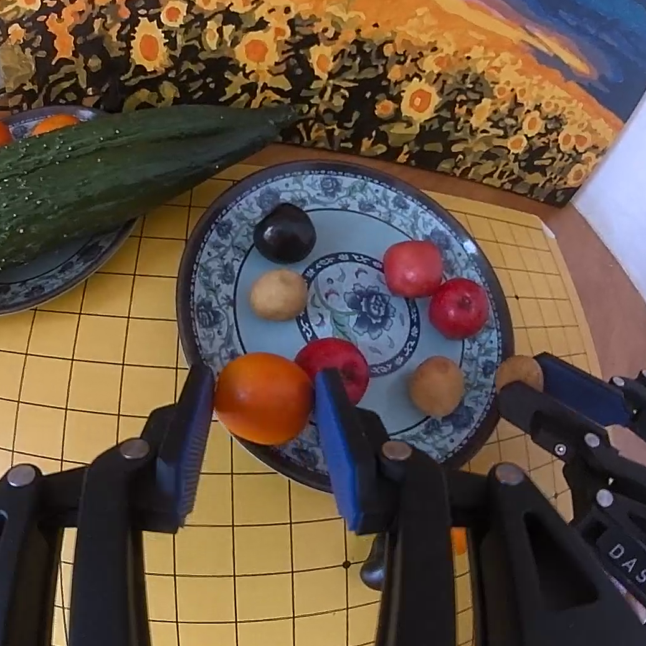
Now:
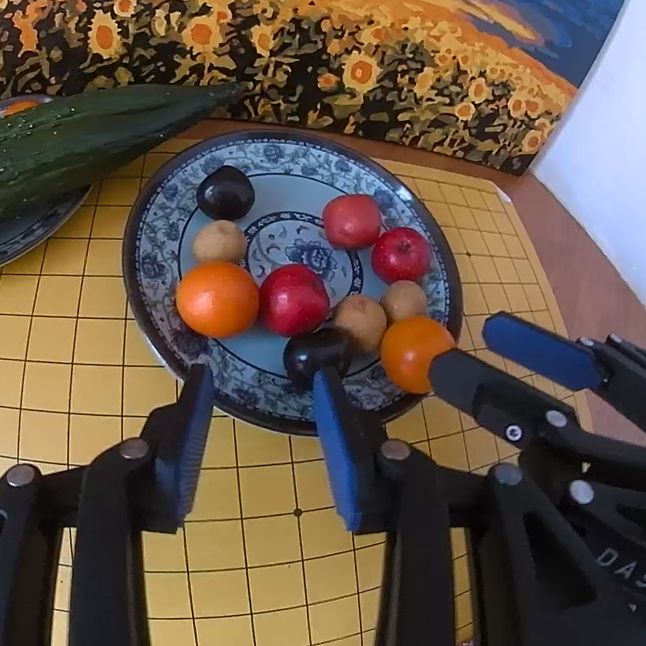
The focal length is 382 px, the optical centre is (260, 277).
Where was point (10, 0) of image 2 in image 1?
[44, 1]
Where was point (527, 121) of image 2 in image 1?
[575, 154]
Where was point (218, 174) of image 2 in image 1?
[277, 212]
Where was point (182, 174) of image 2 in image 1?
[236, 209]
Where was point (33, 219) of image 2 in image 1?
[72, 251]
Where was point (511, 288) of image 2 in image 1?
[553, 332]
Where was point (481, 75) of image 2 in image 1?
[536, 108]
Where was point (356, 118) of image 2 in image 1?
[410, 147]
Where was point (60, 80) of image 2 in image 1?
[98, 91]
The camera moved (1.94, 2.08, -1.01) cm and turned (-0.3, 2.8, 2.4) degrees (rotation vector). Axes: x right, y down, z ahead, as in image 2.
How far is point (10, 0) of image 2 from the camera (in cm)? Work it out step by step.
Match in image 1: (44, 1)
Lens distortion: too large to triangulate
Depth by eye ≈ 15.0 cm
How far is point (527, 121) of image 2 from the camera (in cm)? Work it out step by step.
Match in image 1: (575, 154)
Lens distortion: too large to triangulate
Depth by eye ≈ 26.0 cm
